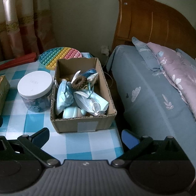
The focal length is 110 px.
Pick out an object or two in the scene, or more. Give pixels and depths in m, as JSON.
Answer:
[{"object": "cardboard box", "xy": [88, 126], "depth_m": 0.235}, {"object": "brown hair scrunchie", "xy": [79, 81], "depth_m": 0.291}, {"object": "white lid", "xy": [35, 85], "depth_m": 0.240}, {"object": "bed", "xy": [157, 93], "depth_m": 0.581}, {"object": "blue-checked table", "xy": [14, 128], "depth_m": 0.222}]

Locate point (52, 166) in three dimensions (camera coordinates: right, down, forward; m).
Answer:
(-0.026, 0.041, 0.053)

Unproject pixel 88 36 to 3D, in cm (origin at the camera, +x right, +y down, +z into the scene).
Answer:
(-8.4, -64.7, 104.4)

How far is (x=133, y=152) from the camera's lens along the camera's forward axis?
73mm

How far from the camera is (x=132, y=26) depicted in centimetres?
86.9

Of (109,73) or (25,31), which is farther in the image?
(109,73)

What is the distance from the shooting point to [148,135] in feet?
1.86

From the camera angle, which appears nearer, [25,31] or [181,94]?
[25,31]

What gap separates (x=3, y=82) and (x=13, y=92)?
54 millimetres

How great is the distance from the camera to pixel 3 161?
0.04m

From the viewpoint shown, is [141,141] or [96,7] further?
[96,7]

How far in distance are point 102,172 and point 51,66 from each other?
1.386 feet

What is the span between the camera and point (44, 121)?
0.26 metres

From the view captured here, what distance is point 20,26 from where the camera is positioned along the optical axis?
0.43 m

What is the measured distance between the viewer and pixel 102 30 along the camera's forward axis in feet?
3.34

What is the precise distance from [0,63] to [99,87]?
52.3cm

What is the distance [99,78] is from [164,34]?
3.857ft

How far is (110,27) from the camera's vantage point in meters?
0.99
